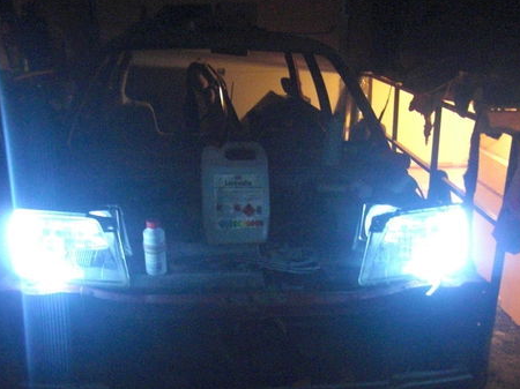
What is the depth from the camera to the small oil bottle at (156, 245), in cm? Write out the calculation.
Edge pixels: (152, 221), (156, 275)
Physical size parallel to the image plane ≈ 15.2 cm
Size in the image = √((156 − 152)² + (275 − 221)²) = 54 px
Focal length ≈ 600 px
Distance from the camera = focal length × physical size / size in the image = 600 × 15.2 / 54 = 168.9 cm
